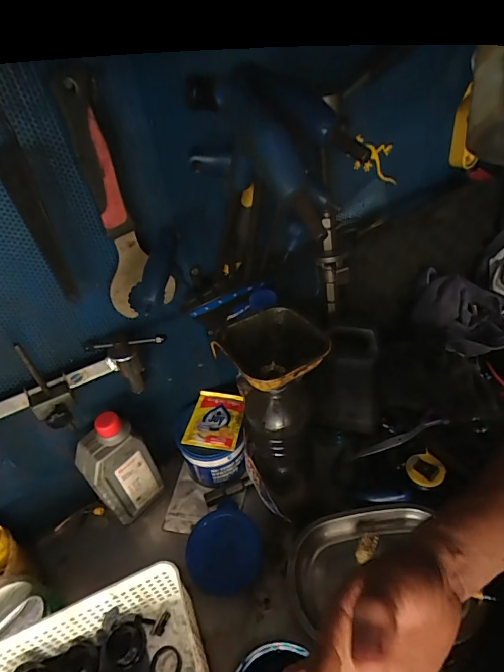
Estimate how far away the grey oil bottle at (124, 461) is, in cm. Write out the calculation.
Edges: (94, 419), (155, 499)
True size across the line of sight: about 13.8 cm
Size in the image = sqrt((155 - 94)^2 + (499 - 419)^2) = 101 px
Focal length: about 390 px
Distance from the camera = focal length * true size / size in the image = 390 * 13.8 / 101 = 53.3 cm
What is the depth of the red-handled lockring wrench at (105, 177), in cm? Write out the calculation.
Edges: (67, 68), (137, 317)
True size across the line of sight: about 26.8 cm
Size in the image = sqrt((137 - 67)^2 + (317 - 68)^2) = 259 px
Distance from the camera = focal length * true size / size in the image = 390 * 26.8 / 259 = 40.4 cm
